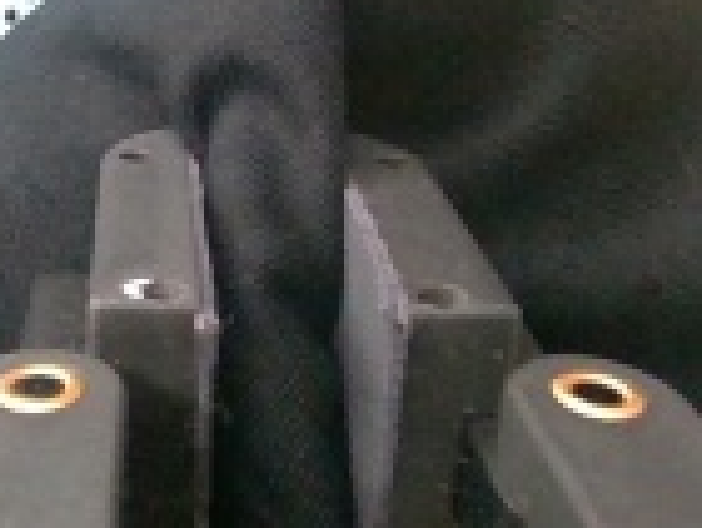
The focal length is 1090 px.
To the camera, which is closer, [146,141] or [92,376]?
[92,376]

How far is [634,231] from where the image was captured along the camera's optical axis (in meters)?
0.11

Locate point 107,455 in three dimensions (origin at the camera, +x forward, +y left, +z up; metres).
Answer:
(0.063, 0.014, -0.011)

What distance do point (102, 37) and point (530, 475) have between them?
0.236 feet

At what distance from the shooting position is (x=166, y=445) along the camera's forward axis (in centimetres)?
7.9

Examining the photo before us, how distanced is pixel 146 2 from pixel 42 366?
0.197 ft

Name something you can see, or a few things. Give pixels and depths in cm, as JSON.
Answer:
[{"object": "cloth", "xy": [480, 37], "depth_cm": 11.8}]

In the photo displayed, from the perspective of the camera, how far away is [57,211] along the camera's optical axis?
105 millimetres

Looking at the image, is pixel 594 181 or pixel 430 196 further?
pixel 594 181

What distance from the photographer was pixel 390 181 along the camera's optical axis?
0.10 meters

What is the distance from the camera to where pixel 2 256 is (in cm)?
10.3

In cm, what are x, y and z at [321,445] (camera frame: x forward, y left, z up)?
(8.7, 0.3, -1.4)

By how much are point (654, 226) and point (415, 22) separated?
3.1 centimetres

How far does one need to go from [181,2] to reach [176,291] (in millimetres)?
48

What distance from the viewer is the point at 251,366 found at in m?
0.09

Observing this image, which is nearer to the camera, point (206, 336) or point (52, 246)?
point (206, 336)

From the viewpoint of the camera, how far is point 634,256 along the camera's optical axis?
0.367ft

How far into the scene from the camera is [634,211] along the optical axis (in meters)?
0.12
